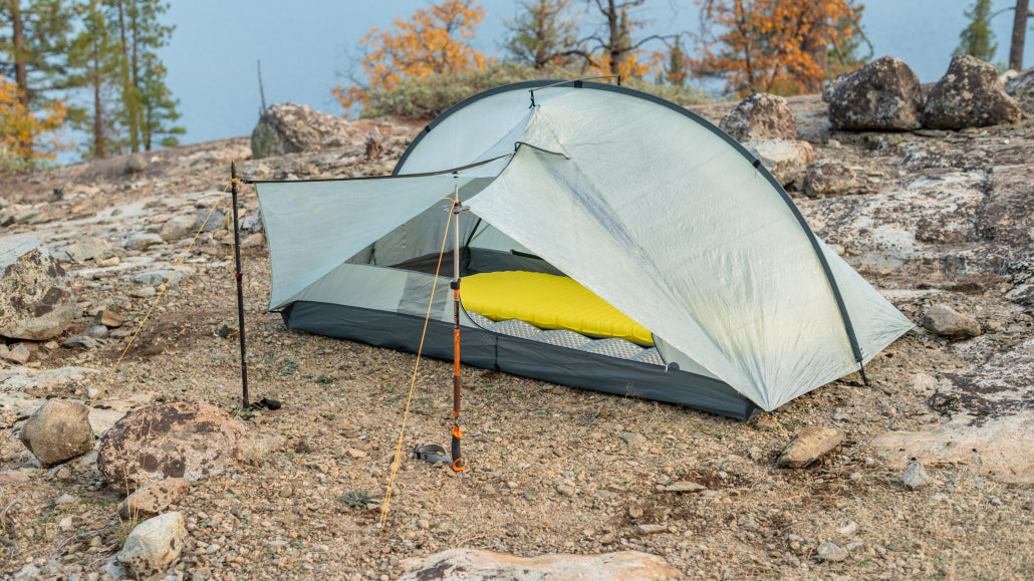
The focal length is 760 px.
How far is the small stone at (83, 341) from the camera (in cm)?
646.9
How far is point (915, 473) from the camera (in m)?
3.834
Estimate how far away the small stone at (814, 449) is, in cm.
428.9
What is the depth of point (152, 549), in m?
3.266
